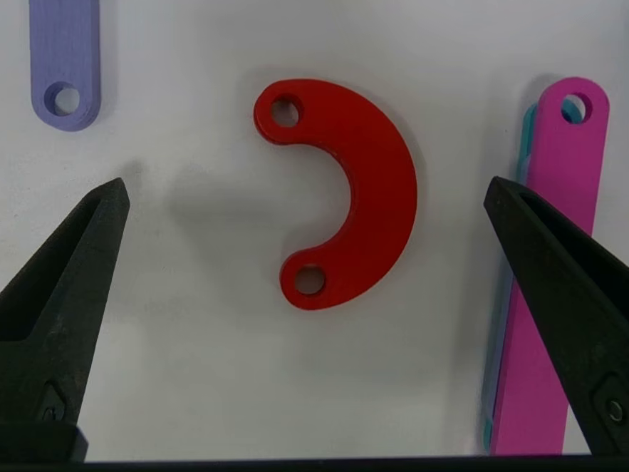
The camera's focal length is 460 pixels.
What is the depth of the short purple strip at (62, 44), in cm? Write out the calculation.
Actual span ≈ 2.0 cm
Edge pixels: (29, 45), (100, 44)
Span in the image = √((100 − 29)² + (45 − 44)²) = 71 px
Distance = focal length × actual span / span in the image = 460 × 2.0 / 71 = 13.0 cm
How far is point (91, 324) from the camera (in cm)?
9.6
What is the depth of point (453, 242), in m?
0.144
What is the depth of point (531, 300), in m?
0.101
